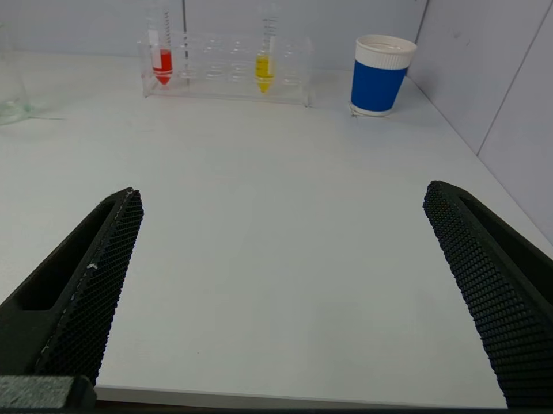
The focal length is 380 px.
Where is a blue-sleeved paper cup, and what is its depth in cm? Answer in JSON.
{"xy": [383, 55], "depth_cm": 45.8}
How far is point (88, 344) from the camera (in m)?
0.081
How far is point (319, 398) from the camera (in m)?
0.208
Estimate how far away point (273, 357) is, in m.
0.226
